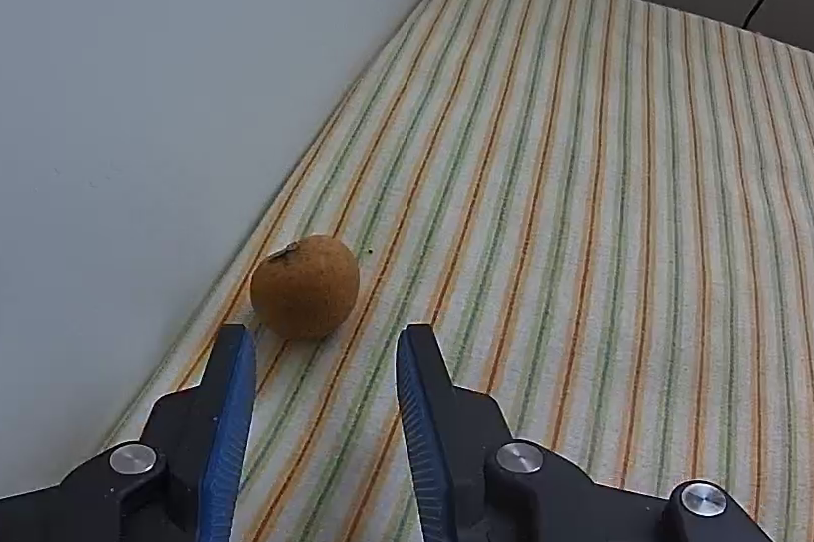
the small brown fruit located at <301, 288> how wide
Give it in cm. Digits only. 2.6
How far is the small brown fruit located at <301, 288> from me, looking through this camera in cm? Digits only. 13.8
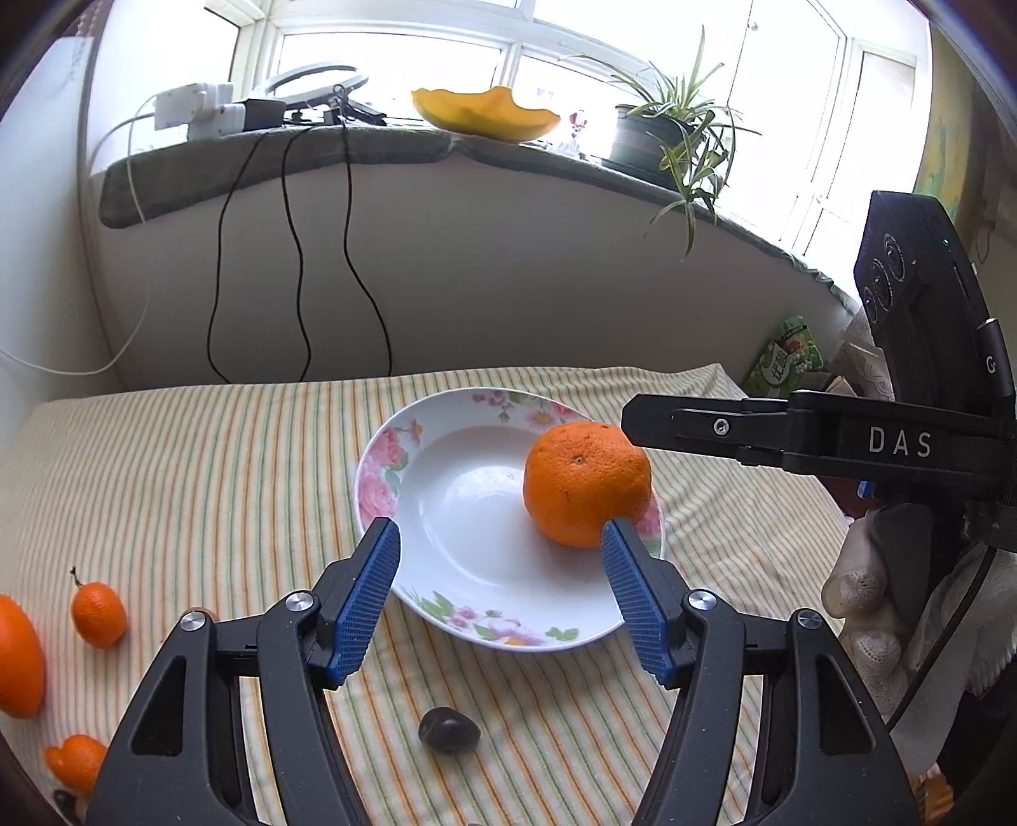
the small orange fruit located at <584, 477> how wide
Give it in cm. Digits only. 6.9
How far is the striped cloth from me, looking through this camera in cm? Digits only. 18.9
